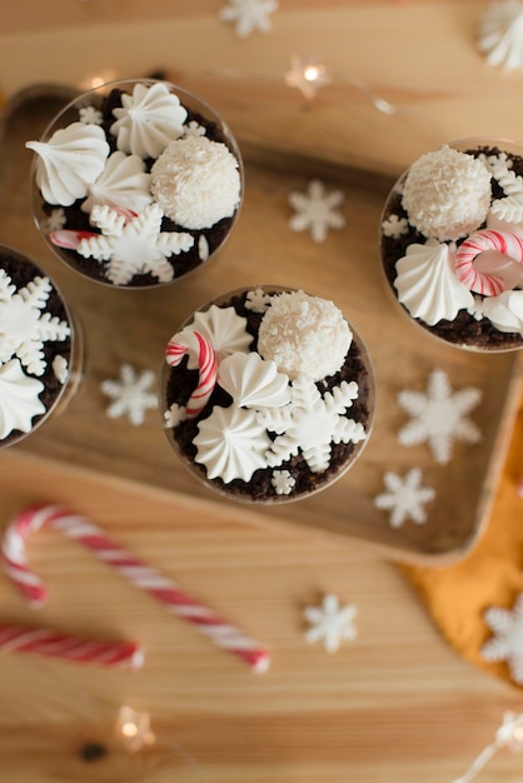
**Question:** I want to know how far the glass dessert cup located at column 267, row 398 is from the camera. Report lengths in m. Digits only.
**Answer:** 0.357

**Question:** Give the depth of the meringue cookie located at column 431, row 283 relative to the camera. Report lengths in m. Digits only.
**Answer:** 0.377

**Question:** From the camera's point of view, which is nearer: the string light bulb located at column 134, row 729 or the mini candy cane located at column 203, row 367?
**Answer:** mini candy cane

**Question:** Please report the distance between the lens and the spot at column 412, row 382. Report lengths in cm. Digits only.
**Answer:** 44.0

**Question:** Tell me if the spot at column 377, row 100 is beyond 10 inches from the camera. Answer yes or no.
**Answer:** yes

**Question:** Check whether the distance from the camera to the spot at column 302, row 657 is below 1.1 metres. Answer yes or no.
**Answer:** yes

